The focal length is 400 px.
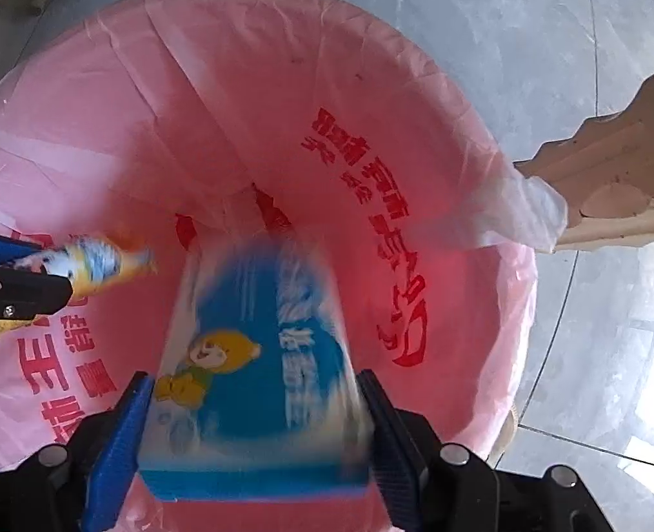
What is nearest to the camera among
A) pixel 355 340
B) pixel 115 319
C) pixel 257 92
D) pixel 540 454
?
pixel 257 92

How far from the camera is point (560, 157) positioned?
23.7cm

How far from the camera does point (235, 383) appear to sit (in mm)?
103

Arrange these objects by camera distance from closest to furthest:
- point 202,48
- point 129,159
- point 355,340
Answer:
point 202,48 → point 129,159 → point 355,340

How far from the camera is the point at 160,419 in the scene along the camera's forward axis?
0.302 feet

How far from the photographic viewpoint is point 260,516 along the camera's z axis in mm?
155

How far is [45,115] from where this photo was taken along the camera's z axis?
14.4 centimetres

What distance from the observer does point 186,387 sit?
0.100m

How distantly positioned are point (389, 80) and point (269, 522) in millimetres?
190

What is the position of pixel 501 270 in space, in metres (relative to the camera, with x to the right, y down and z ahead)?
(0.059, 0.001, 0.125)

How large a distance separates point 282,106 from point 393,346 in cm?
14.9

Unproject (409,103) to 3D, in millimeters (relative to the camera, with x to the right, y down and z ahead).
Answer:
(33, -60, 139)

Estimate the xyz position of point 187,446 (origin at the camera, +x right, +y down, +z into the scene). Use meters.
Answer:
(-0.034, 0.046, 0.088)

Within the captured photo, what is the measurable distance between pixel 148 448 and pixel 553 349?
44.5 centimetres

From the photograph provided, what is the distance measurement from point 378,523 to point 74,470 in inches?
4.41

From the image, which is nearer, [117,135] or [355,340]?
[117,135]

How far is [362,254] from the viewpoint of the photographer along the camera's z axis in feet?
0.966

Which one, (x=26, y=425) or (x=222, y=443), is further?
(x=26, y=425)

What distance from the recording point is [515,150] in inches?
16.05

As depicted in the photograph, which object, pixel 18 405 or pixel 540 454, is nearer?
pixel 18 405

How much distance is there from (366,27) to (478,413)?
141mm

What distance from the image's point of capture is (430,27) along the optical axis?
407 millimetres

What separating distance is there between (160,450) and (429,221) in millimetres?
142
